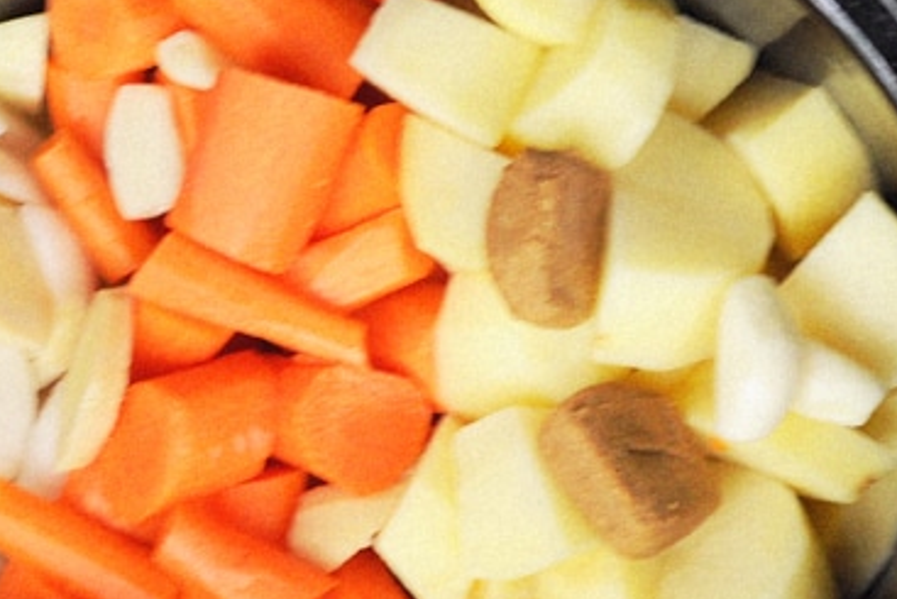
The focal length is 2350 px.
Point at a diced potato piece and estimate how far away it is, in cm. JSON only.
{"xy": [675, 250], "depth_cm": 45.9}
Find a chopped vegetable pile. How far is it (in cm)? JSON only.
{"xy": [326, 402], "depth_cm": 49.7}
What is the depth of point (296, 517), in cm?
50.9
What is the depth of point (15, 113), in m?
0.519
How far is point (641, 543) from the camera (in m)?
0.460
